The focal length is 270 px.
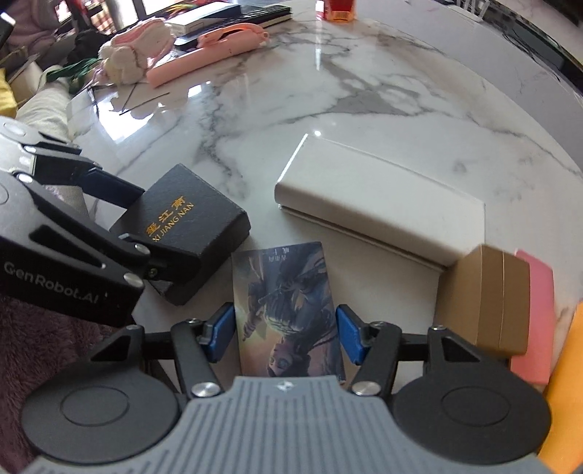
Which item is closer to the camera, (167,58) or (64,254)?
(64,254)

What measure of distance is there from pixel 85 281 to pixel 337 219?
0.15m

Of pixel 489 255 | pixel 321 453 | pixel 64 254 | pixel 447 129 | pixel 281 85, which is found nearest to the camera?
pixel 321 453

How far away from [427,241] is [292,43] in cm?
34.9

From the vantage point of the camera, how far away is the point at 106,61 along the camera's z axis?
0.844 feet

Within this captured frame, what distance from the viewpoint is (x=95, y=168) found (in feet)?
0.45

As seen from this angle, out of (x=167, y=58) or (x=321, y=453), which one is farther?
(x=167, y=58)

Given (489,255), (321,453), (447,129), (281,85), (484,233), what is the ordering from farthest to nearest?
(281,85), (447,129), (484,233), (489,255), (321,453)

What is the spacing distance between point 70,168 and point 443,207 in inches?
9.50

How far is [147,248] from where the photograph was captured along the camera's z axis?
105 mm

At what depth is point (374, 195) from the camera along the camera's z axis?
0.556 ft

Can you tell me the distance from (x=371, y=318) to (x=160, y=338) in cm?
12.9

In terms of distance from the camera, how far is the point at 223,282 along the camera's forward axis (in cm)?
18.0

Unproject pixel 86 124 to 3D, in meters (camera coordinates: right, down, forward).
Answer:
(-0.277, -0.168, 0.276)

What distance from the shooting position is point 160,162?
230mm

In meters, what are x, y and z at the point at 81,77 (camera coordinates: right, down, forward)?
(-0.572, -0.467, 0.487)

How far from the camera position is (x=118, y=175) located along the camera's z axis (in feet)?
0.74

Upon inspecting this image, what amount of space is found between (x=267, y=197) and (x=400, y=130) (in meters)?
0.15

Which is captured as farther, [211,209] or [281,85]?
[281,85]

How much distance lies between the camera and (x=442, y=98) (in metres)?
0.27

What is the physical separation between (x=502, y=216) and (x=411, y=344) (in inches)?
8.06

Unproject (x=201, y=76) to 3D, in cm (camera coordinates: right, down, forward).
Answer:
(-11.0, -21.8, 29.2)

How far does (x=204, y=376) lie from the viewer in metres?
0.06
